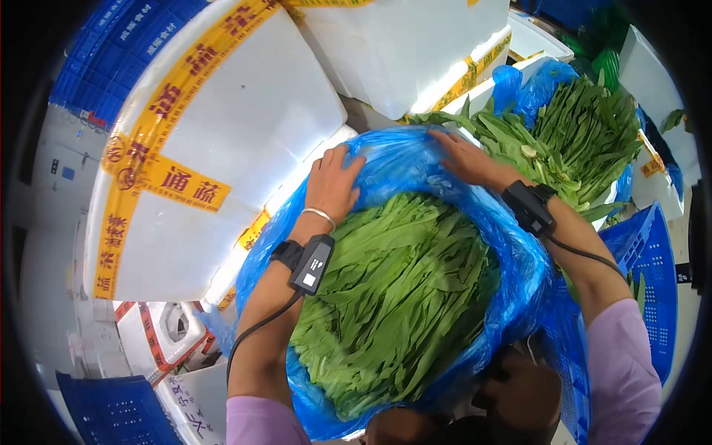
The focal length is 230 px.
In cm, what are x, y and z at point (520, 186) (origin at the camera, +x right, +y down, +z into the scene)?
(19.4, -6.1, 22.0)

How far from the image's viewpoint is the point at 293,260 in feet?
0.921

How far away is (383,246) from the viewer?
0.400 meters

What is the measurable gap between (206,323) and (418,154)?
60.0 cm

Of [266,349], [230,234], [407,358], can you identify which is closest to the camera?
[266,349]

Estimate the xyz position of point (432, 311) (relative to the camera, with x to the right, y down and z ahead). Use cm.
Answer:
(12.6, 12.9, 36.7)

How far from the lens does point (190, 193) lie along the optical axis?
0.283 m

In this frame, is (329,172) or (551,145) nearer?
(329,172)

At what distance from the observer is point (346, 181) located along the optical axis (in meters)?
0.345

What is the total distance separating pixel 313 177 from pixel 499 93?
0.532 meters

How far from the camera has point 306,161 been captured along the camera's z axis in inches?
17.72

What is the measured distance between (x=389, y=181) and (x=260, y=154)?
23.0 centimetres

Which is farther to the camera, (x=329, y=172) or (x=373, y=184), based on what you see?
(x=373, y=184)

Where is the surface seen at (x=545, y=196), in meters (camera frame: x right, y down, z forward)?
(0.233, -0.051, 0.212)

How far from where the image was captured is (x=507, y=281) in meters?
0.346

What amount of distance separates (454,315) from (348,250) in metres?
0.223

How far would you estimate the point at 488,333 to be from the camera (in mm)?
321

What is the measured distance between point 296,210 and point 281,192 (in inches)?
4.09

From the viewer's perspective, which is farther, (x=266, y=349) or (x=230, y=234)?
(x=230, y=234)

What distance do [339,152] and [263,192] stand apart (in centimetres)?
18.0

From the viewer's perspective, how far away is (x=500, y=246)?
0.362 m

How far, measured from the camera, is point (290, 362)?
0.467 metres

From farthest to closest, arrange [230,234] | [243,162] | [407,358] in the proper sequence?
1. [230,234]
2. [407,358]
3. [243,162]
